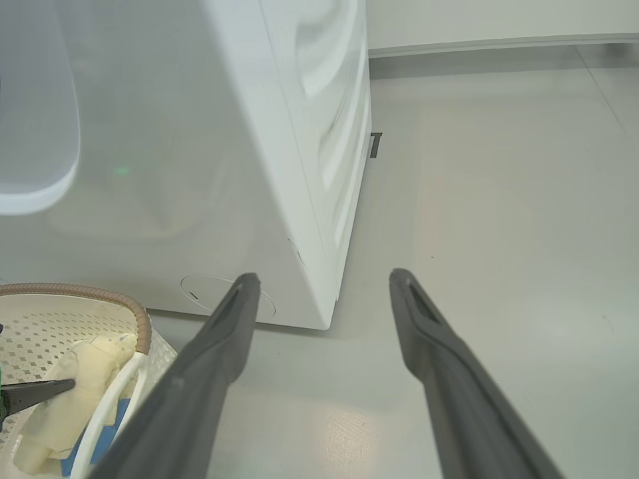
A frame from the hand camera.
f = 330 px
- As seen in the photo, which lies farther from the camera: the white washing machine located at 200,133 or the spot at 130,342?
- I think the spot at 130,342.
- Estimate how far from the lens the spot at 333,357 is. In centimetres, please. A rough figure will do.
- Roughly 40 centimetres from the viewpoint.
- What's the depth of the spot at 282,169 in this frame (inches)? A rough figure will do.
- Looks like 9 inches.
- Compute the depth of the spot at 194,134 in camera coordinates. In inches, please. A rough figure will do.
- 7 inches, roughly.
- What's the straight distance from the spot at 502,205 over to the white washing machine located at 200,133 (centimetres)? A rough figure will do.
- Roughly 47 centimetres.
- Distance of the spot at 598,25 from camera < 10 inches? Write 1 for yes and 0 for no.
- 0
